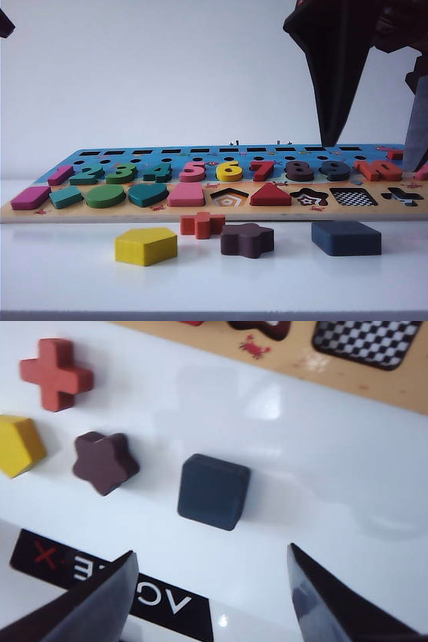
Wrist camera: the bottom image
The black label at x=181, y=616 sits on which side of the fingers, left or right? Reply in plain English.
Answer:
Going by the photo, left.
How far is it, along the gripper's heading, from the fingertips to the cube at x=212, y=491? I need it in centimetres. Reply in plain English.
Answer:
Around 4.3 cm to go.
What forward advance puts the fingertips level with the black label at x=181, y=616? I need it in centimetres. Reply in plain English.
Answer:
I'd say 11.0 cm.
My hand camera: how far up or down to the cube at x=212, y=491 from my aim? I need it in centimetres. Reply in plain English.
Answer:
Jog 0.9 cm up.
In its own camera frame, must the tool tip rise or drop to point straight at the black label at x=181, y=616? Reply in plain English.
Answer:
Down, in its own frame.
